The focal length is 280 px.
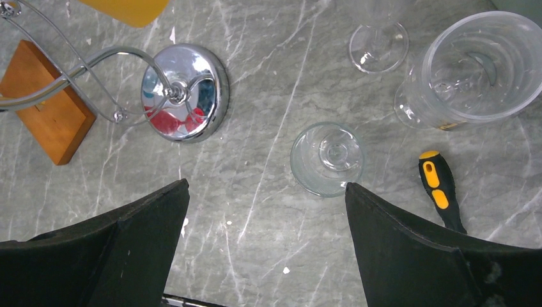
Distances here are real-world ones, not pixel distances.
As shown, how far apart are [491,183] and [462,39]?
0.216 metres

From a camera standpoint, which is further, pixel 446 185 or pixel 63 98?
pixel 63 98

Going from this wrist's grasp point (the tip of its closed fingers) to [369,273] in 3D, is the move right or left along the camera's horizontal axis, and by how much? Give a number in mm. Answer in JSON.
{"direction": "right", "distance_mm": 43}

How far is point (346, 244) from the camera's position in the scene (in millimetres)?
360

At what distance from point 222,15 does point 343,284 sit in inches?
16.00

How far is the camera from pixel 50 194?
54.2 centimetres

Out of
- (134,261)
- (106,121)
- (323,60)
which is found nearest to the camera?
(134,261)

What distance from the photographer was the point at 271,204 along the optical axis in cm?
39.0

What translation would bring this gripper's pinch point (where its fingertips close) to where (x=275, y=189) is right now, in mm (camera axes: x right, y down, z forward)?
(5, 33, 237)

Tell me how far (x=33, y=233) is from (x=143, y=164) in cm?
33.6

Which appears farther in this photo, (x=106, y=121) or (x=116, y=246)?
(x=106, y=121)

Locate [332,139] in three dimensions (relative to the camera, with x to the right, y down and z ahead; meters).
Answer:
(0.071, -0.016, 0.346)

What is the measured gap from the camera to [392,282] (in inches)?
3.45

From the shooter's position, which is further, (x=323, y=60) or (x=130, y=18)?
(x=323, y=60)

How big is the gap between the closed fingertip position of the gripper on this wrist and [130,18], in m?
0.153

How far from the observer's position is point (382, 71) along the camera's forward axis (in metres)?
0.332

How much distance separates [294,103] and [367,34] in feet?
0.396

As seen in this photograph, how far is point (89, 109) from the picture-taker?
19.15 inches

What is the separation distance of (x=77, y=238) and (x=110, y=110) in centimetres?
47.7

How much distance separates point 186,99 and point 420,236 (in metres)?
0.377

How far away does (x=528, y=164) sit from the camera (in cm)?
29.1

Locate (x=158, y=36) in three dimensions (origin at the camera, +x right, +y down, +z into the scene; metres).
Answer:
(-0.184, -0.182, 0.432)

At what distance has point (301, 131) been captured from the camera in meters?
0.360

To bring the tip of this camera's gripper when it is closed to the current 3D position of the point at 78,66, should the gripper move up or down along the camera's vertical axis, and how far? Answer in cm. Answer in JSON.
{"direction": "up", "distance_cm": 10.0}

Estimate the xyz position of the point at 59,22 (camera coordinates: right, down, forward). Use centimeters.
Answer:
(-39.6, -23.6, 50.0)

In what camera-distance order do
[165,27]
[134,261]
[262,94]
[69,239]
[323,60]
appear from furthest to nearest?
[165,27]
[262,94]
[323,60]
[134,261]
[69,239]

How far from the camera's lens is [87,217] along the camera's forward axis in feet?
1.682
